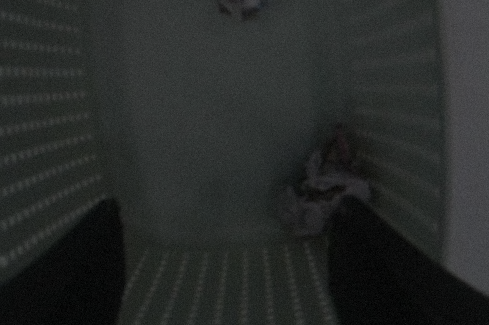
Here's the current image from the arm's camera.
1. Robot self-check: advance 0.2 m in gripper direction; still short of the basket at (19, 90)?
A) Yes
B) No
B
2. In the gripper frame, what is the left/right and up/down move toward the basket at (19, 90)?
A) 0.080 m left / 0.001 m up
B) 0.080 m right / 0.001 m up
A
